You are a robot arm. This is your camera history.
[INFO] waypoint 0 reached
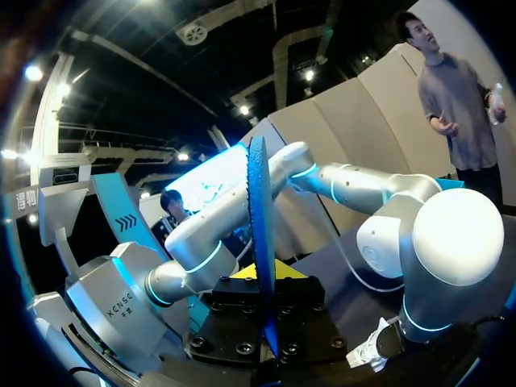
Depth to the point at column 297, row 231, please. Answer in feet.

around 7.2 feet

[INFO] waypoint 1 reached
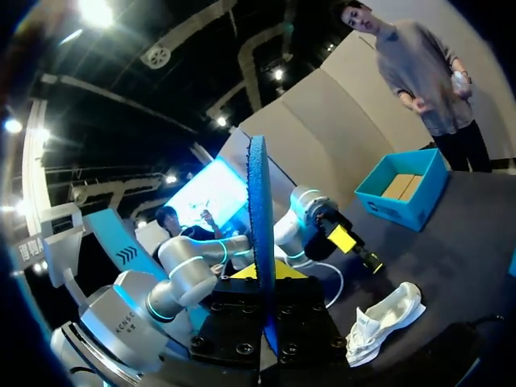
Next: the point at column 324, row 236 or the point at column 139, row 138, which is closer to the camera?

the point at column 324, row 236

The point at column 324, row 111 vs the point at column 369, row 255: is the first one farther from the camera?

yep

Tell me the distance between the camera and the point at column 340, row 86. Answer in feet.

around 6.0 feet

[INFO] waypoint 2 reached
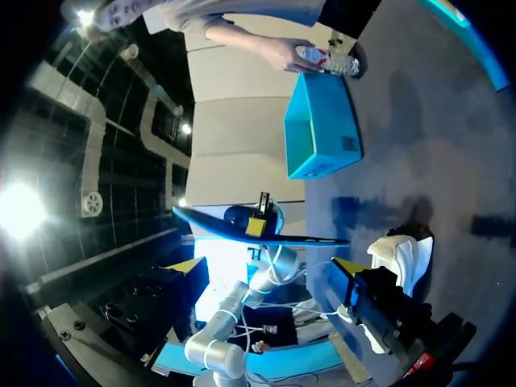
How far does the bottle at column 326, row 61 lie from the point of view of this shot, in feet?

around 1.0 feet

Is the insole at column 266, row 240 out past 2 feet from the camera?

nope

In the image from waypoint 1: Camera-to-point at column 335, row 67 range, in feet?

around 5.4 feet

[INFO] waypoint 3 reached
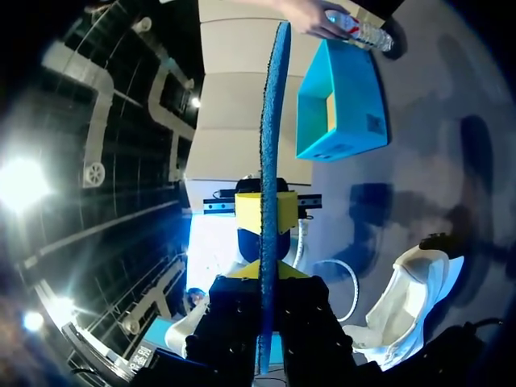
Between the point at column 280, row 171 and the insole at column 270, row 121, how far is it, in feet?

around 5.8 feet

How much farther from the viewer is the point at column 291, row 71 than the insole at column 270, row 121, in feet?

around 5.4 feet

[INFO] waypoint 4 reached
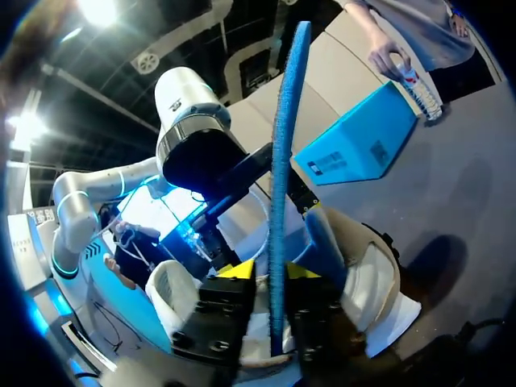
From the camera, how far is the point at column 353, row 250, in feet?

around 0.3 feet

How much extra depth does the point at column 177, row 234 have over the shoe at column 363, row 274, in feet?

around 5.7 feet

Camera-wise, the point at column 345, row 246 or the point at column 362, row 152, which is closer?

the point at column 345, row 246

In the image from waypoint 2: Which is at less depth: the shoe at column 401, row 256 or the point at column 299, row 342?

the shoe at column 401, row 256

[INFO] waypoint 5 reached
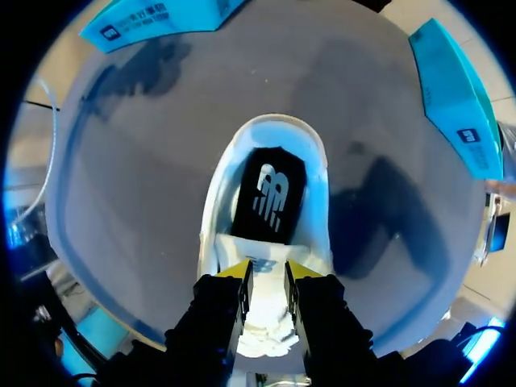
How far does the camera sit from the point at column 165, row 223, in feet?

around 0.6 feet

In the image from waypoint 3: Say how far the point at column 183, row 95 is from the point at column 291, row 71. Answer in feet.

around 14.4 feet

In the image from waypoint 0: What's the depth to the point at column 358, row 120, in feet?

around 6.0 feet

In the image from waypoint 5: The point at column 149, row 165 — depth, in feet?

around 0.6 feet

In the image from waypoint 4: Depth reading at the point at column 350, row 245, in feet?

around 0.3 feet

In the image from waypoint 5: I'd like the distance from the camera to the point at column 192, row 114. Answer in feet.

around 0.6 feet

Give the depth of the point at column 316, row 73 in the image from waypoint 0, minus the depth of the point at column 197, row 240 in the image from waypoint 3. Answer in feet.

8.8 feet

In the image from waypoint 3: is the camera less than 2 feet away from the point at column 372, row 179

yep

